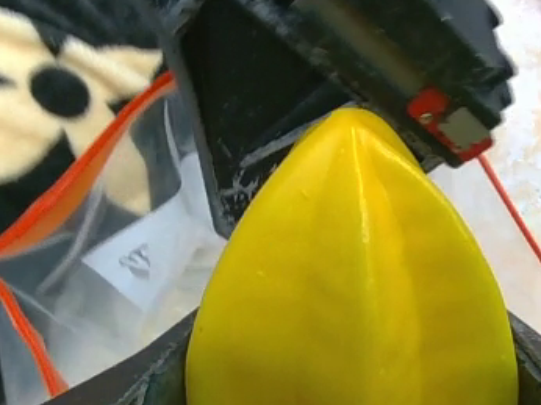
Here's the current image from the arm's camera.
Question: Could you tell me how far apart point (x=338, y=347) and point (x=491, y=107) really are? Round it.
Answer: 2 in

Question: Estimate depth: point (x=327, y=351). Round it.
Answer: 4 in

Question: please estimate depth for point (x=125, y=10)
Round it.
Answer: 16 in

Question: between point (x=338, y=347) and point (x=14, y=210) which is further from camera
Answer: point (x=14, y=210)

